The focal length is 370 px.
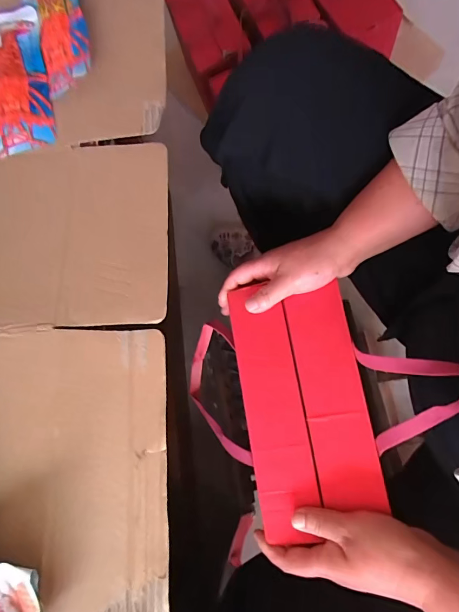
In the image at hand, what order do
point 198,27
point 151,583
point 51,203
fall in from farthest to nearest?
point 198,27 > point 51,203 > point 151,583

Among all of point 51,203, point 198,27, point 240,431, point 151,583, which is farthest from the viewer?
point 198,27

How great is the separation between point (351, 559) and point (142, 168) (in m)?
0.440

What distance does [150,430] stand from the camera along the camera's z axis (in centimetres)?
36.0

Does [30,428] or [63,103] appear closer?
[30,428]

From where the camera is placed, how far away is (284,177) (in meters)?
0.441

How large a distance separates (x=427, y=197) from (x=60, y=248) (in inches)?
14.70

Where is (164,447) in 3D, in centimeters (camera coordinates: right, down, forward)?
(-6.3, 13.6, 35.5)

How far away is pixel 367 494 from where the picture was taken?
346mm

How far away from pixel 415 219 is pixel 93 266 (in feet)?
1.084

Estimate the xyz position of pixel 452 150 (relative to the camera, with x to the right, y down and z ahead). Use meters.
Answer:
(0.185, -0.129, 0.312)

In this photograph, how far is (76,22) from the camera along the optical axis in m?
0.457

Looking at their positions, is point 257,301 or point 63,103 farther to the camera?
point 63,103

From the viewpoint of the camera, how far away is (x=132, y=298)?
15.26 inches

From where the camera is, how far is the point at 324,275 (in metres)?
0.380

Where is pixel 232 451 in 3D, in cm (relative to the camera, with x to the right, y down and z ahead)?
(0.3, 16.0, 40.2)

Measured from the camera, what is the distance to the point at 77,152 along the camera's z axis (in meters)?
0.440

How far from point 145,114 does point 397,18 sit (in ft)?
2.004

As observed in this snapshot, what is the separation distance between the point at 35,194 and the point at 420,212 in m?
0.415

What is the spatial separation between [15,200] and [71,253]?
10.7cm

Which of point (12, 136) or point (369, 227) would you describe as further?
point (12, 136)

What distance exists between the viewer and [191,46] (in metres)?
0.785

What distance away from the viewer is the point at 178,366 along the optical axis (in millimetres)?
761
